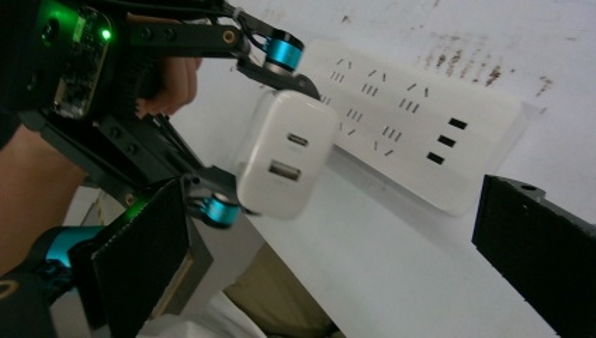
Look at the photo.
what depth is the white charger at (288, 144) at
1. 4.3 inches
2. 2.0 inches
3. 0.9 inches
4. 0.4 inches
1.
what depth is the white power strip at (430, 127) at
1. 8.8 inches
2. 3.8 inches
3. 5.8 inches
1.
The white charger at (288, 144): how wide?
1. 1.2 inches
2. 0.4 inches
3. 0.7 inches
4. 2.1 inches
1.
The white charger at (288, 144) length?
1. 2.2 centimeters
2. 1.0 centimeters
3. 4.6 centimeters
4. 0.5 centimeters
3.
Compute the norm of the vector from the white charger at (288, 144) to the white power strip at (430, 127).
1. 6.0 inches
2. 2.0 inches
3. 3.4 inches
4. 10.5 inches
1.
